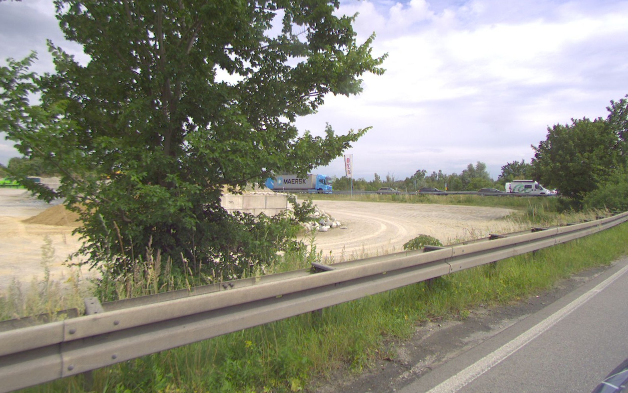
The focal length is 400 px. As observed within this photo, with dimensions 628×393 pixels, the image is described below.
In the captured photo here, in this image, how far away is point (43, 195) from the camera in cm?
410

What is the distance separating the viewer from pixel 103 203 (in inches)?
171

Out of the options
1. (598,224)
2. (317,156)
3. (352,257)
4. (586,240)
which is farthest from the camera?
(352,257)

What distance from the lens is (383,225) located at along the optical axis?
99.2ft

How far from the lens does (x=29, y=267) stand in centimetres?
1406

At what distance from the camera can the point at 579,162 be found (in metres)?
32.9

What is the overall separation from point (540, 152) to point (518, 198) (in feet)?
85.1

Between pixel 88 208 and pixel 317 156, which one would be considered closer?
pixel 88 208

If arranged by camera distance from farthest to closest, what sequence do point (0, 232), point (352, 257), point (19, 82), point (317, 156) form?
point (0, 232), point (352, 257), point (317, 156), point (19, 82)

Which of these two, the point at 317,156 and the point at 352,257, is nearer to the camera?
the point at 317,156

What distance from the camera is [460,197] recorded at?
2546 inches

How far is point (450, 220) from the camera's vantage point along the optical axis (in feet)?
115

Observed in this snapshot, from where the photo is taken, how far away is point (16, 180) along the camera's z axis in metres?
4.12

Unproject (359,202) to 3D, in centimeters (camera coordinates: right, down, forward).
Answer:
(652, 84, 5788)

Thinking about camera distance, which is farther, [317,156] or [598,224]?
[598,224]

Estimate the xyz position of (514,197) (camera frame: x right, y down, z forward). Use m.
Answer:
(29.90, 0.16, 60.94)

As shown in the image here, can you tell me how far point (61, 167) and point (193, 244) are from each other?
236 cm

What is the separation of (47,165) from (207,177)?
1774 millimetres

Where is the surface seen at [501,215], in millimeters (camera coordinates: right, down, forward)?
(18561, 1779, 40590)

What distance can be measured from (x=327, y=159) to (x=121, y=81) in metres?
3.24

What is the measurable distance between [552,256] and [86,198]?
787cm

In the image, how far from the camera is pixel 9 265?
1453cm

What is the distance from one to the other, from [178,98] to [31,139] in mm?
2110
